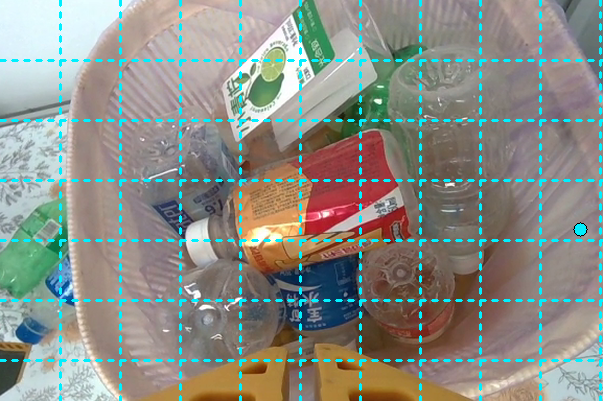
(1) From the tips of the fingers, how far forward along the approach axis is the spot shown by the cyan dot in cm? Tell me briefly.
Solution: 8.7 centimetres more.
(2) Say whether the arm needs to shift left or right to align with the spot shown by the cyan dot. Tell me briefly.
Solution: Right for the spot shown by the cyan dot.
